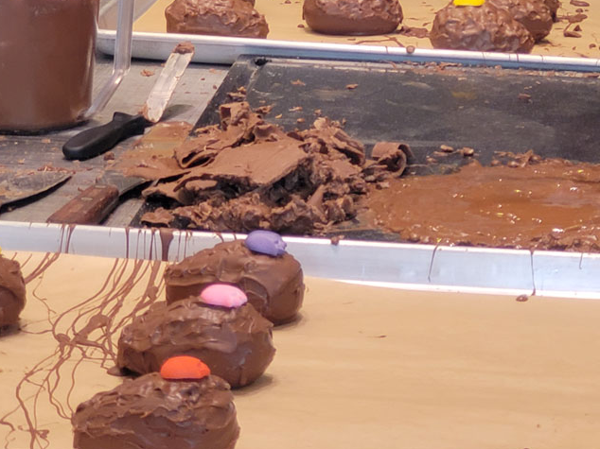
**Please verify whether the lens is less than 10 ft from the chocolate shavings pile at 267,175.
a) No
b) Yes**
b

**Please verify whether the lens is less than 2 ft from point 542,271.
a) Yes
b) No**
b

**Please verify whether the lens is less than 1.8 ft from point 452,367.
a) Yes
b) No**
b

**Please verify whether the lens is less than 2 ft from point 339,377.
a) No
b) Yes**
a

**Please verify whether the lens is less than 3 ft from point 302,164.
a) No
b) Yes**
a

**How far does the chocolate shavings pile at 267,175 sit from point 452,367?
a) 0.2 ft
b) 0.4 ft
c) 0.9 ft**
c

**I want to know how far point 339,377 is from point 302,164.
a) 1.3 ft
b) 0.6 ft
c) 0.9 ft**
c

